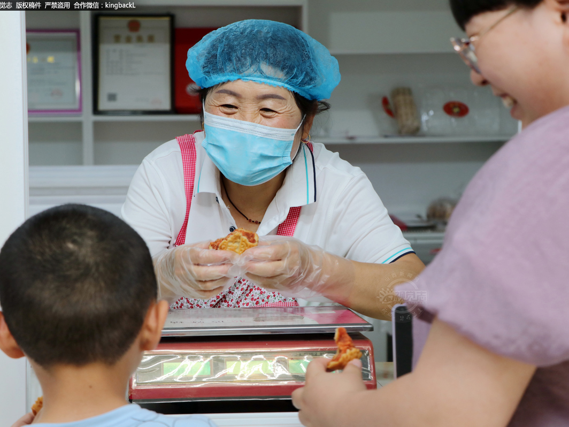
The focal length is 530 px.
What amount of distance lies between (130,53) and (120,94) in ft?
0.89

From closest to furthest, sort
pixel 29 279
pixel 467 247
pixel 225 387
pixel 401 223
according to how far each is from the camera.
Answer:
pixel 467 247, pixel 29 279, pixel 225 387, pixel 401 223

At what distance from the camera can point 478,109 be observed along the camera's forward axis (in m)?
3.54

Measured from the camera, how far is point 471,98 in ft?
11.7

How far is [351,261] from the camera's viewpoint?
1.33m

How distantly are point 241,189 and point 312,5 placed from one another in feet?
7.76

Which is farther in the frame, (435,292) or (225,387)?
(225,387)

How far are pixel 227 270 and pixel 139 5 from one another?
270 centimetres

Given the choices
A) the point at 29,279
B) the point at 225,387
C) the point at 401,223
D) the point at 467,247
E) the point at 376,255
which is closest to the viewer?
the point at 467,247

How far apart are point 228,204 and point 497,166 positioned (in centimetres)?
110

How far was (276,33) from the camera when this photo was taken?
53.1 inches

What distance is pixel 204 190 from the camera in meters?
1.43

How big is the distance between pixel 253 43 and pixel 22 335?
3.05 feet

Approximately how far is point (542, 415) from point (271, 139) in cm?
91

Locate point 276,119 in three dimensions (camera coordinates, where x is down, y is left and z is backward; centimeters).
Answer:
(-24, 2, -134)

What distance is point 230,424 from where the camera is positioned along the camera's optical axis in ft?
2.77

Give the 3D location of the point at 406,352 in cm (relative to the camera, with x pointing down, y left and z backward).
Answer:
(23, -20, -87)

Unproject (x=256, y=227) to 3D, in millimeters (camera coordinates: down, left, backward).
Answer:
(39, 80, -1519)

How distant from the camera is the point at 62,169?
217 centimetres

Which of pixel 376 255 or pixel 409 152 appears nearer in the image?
pixel 376 255

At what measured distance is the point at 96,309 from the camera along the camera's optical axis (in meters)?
0.63

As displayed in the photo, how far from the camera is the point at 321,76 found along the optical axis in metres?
1.41

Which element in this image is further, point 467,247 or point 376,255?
point 376,255
